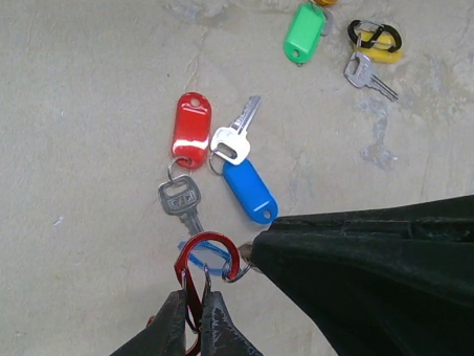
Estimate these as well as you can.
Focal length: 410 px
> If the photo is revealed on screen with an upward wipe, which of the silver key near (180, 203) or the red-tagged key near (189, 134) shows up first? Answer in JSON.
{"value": "the silver key"}
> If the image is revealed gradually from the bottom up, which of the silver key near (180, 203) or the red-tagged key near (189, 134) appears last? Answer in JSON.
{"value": "the red-tagged key"}
